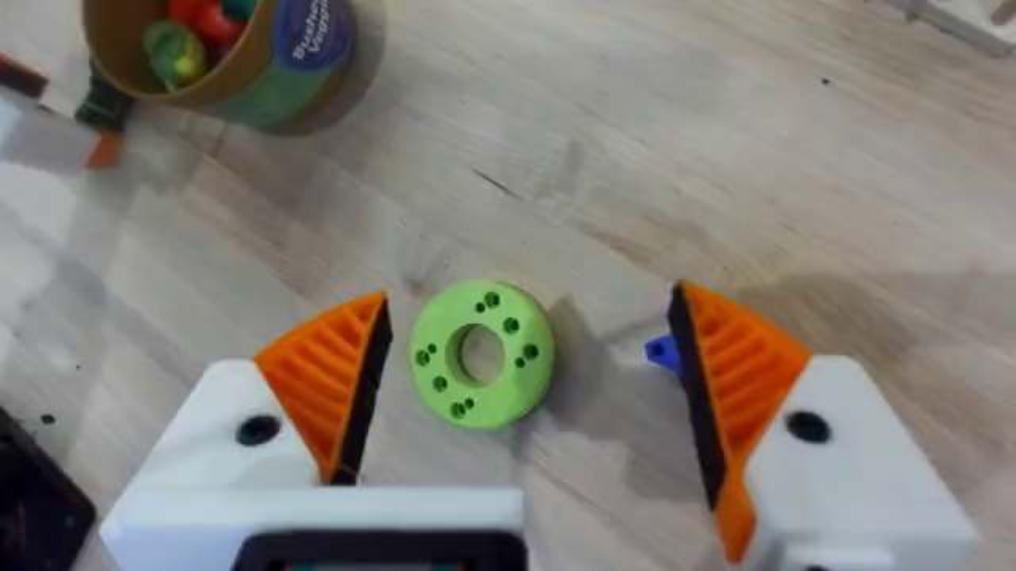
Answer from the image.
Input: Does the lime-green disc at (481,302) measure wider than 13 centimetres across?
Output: No
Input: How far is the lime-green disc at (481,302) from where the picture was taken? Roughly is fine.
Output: 35 centimetres
